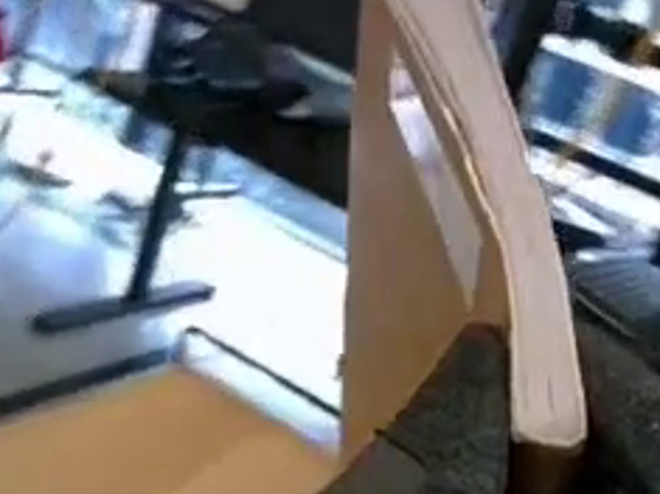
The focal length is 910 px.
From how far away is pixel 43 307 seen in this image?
292.3 cm

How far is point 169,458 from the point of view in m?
0.634

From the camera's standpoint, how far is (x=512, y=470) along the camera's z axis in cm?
7.7

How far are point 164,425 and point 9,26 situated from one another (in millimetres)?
3434

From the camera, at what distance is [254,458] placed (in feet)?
2.173

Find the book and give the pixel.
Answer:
(447,181)

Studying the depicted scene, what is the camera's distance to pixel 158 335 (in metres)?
2.974

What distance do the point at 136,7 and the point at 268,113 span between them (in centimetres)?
132.6

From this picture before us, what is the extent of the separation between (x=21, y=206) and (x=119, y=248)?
41.1 cm

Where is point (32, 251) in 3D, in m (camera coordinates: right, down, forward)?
(-1.000, 0.011, 3.261)

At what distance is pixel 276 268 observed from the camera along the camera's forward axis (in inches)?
145.65

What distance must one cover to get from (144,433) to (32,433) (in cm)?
7.4

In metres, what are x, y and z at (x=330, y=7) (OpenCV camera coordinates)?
(0.010, -0.912, 3.448)

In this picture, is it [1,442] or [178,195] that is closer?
[1,442]

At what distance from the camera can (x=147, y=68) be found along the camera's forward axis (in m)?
2.691

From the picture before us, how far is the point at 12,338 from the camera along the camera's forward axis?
107.08 inches
